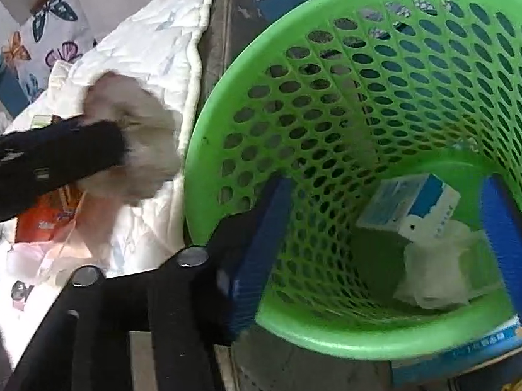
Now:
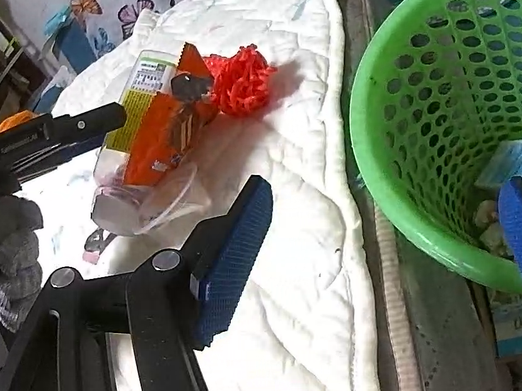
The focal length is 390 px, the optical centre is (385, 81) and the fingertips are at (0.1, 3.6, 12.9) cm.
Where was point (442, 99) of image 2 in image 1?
[298, 143]
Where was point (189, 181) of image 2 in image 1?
[67, 238]
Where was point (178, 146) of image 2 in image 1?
[60, 206]
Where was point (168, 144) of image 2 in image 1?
[49, 206]
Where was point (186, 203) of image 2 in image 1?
[66, 258]
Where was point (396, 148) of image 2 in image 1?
[235, 201]
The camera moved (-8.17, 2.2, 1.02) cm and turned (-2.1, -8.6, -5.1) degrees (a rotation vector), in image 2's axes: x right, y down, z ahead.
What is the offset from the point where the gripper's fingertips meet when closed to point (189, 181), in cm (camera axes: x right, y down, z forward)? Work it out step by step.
Same point in image 1: (67, 238)
Lens distortion: too large to triangulate
Estimated depth ≈ 24.1 cm
Right of the camera ≈ -13.7 cm
Down from the camera ≈ 7.0 cm
Offset = (right, down, depth) - fingertips = (-13.7, 7.0, 24.1) - (0.1, 3.6, 12.9) = (-13.8, 3.4, 11.2) cm
Is that point where the fingertips would close? no
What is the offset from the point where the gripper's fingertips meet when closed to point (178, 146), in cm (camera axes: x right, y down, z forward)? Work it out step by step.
Same point in image 1: (60, 206)
Lens distortion: too large to triangulate
Estimated depth ≈ 25.1 cm
Right of the camera ≈ -15.0 cm
Down from the camera ≈ 4.7 cm
Offset = (right, down, depth) - fingertips = (-15.0, 4.7, 25.1) - (0.1, 3.6, 12.9) = (-15.1, 1.1, 12.2) cm
Is that point where the fingertips would close? no
